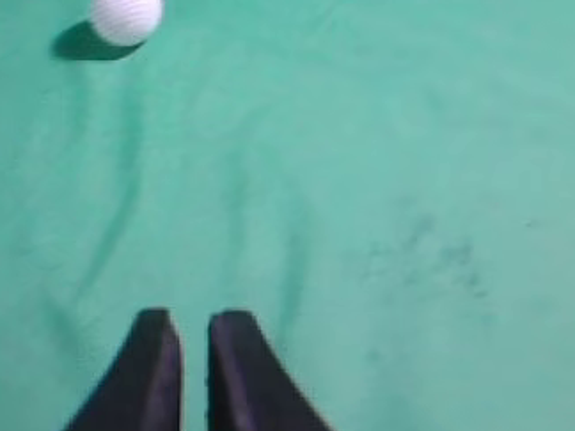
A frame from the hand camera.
What is the distance between the camera and the point at 78,18, in m? 0.508
Estimate depth: the point at 465,389. Report lengths in m. 0.339
Please give distance of the point at 465,389 from the point at 144,270. Report lengths in m. 0.138
What's the range from the camera to the point at 178,6, in m? 0.511
